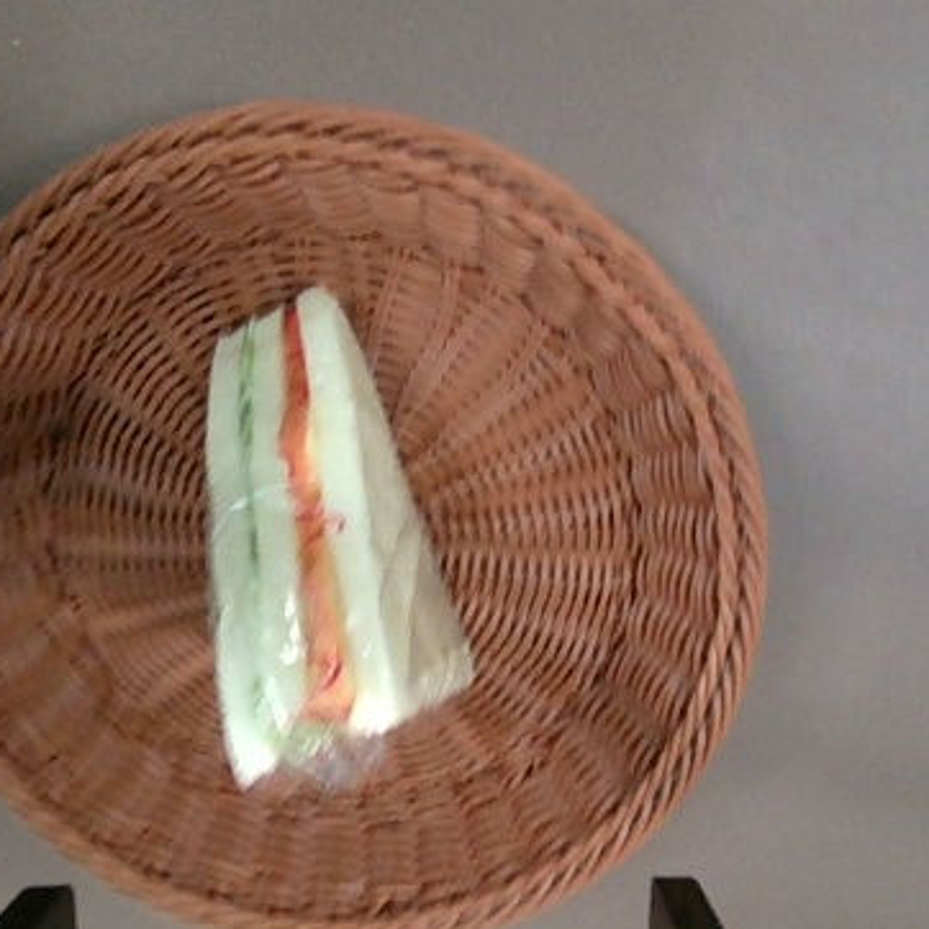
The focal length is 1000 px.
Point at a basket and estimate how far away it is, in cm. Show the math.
Location: (553, 391)
Opposite edges: (12, 214), (640, 842)
Apparent size = sqrt((640 - 12)**2 + (842 - 214)**2) = 888 px
Physical size ~ 28.7 cm
Depth = focal length * physical size / apparent size = 1000 * 28.7 / 888 = 32.3 cm
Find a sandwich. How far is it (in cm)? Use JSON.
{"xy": [316, 545], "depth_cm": 27.8}
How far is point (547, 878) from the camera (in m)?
0.354
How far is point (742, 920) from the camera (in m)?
0.424
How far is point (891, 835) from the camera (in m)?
0.412
